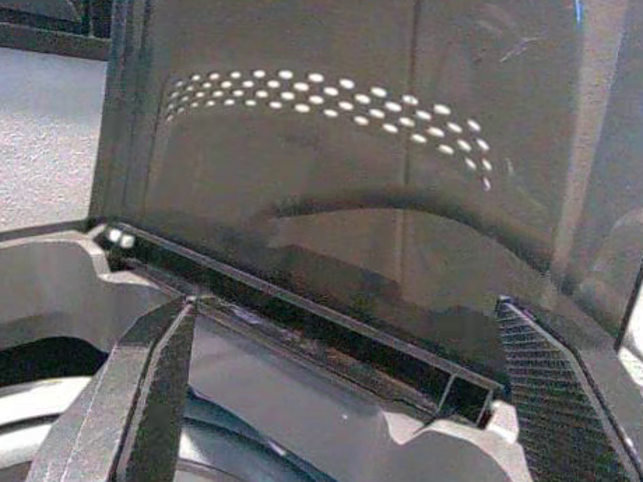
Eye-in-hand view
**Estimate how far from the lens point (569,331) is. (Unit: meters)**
0.094 meters

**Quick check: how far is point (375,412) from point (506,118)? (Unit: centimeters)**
16.8 centimeters

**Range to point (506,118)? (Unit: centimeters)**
27.8 centimeters

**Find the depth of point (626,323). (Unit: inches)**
10.0 inches

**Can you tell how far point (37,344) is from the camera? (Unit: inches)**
17.8 inches

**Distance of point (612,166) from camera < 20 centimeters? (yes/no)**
no

